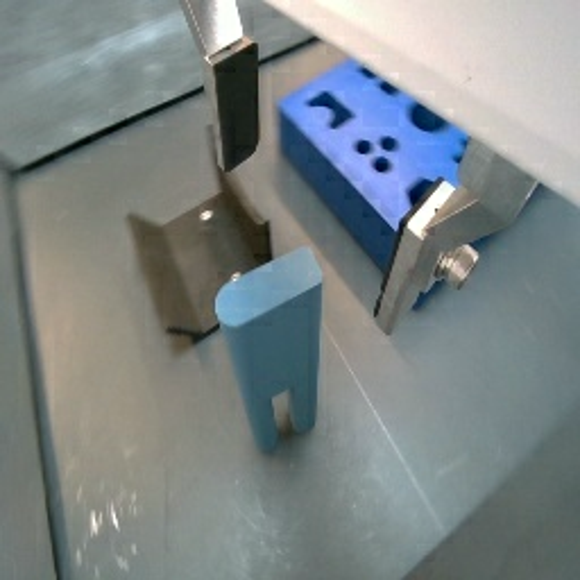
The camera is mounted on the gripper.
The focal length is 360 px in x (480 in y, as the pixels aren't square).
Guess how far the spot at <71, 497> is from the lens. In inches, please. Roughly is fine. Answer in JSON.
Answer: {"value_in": 11}
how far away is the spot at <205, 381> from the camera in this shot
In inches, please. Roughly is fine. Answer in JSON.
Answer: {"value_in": 12}
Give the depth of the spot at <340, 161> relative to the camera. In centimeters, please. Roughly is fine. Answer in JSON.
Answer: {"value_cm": 36}
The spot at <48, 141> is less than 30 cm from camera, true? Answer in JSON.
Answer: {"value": false}
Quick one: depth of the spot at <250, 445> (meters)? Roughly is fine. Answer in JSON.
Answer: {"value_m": 0.29}
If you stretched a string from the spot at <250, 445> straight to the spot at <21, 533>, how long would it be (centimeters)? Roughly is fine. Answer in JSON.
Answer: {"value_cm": 17}
